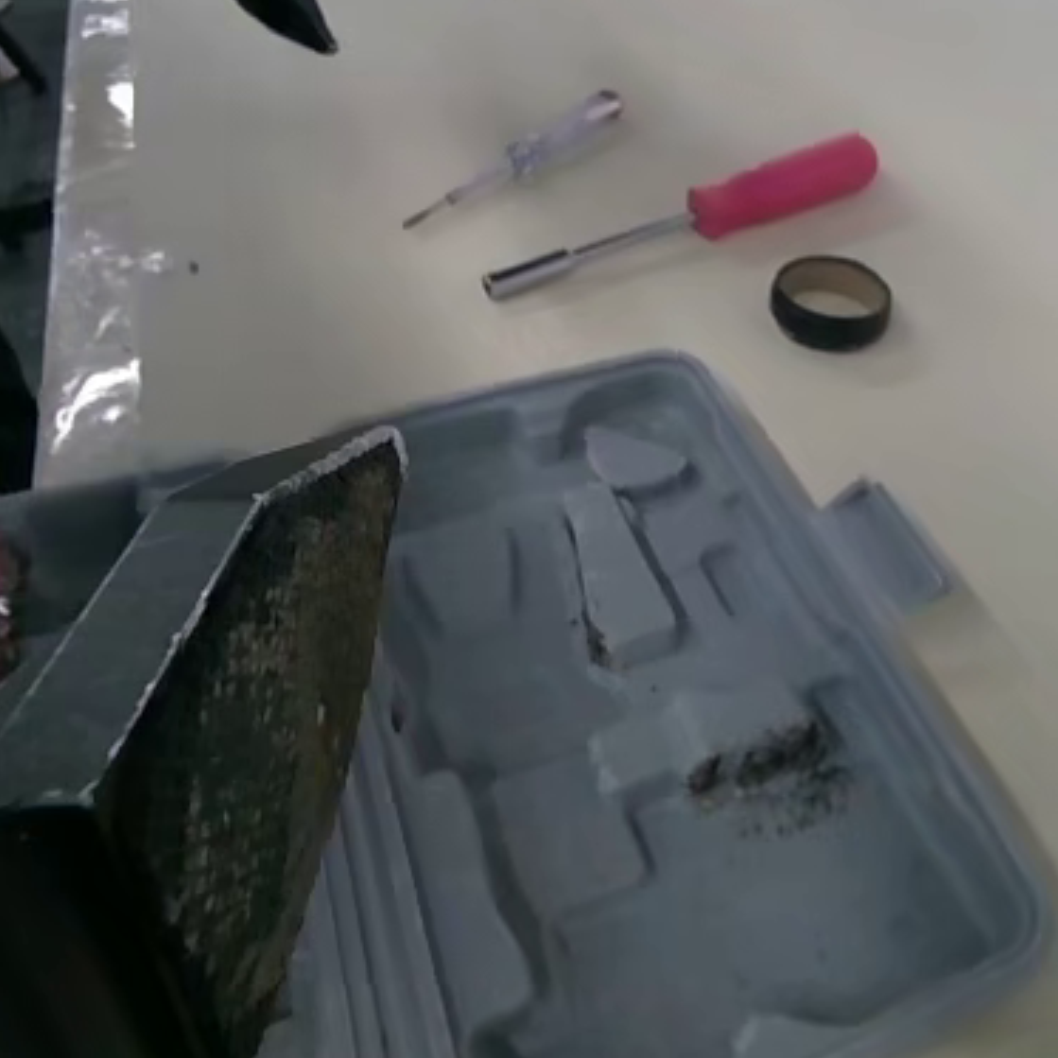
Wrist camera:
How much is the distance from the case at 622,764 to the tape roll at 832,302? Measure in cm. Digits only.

20.2

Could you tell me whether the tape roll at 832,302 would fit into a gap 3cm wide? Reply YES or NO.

NO

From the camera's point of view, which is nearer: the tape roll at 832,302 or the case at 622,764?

case

